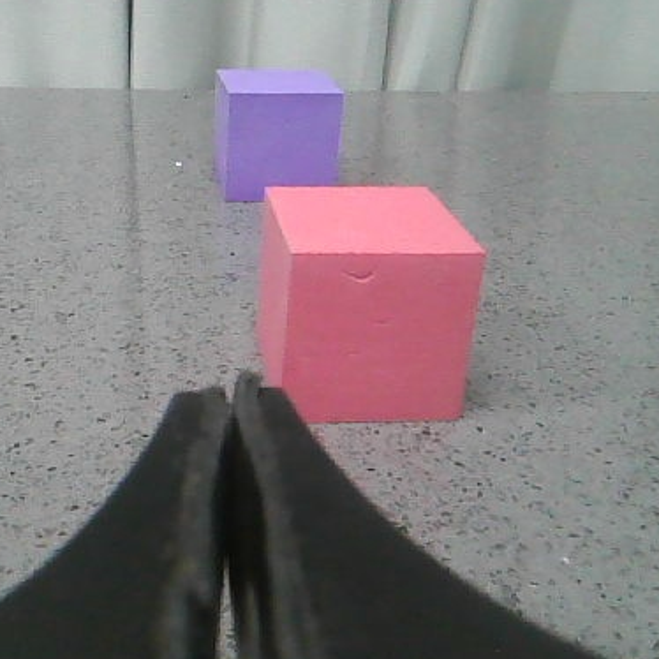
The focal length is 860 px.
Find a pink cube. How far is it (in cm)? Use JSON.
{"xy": [372, 272], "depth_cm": 25.5}
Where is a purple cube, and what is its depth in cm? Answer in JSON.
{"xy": [279, 118], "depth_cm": 44.6}
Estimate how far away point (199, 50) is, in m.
0.706
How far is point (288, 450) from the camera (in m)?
0.100
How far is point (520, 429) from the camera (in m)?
0.278
